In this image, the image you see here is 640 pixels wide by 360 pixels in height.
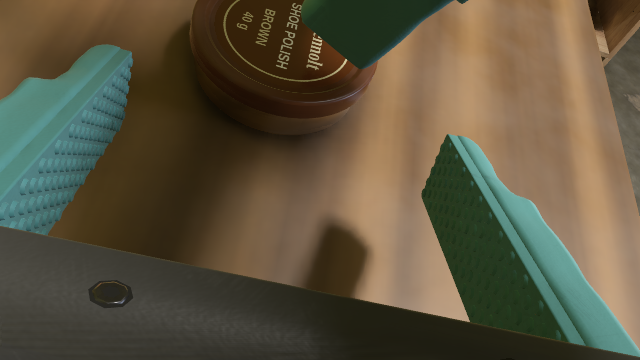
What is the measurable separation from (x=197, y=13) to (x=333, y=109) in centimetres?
6.6

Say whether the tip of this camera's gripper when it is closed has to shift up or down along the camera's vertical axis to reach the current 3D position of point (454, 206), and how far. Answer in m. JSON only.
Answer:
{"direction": "down", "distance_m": 0.024}

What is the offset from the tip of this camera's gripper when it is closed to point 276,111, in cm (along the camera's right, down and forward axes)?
(-0.6, -1.0, 3.9)

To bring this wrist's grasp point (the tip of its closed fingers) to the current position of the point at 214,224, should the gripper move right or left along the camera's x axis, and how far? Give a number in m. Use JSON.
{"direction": "left", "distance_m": 0.027}

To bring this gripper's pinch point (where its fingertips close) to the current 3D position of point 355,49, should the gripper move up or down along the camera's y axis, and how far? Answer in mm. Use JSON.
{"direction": "up", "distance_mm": 19}

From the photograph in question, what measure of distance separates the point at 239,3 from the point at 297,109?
0.06 m

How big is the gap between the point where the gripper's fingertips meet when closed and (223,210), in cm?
4.7

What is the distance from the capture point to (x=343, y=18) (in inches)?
5.99

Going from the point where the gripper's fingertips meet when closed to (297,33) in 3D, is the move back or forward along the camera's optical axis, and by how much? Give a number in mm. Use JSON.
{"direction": "forward", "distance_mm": 61}

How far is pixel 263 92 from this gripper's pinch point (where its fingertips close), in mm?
39

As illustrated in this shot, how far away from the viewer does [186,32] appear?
0.856ft

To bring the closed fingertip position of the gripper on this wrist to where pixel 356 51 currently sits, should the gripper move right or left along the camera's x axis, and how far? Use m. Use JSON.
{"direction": "right", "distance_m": 0.020}

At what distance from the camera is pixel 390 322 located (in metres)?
0.08

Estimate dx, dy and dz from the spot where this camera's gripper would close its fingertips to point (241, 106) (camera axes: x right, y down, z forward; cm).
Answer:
(-2.0, -1.3, 4.7)

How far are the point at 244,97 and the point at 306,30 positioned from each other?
0.154ft

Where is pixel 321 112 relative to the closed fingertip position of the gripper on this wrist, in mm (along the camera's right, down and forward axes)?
(11, -10, 44)

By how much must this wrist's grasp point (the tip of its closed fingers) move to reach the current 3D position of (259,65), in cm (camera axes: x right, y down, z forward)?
(-1.3, -2.8, 4.4)

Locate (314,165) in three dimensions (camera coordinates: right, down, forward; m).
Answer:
(-0.002, -0.006, 0.238)

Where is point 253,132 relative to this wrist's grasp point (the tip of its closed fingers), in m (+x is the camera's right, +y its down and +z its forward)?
(-0.017, -0.003, 0.054)

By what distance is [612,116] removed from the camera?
0.31 metres
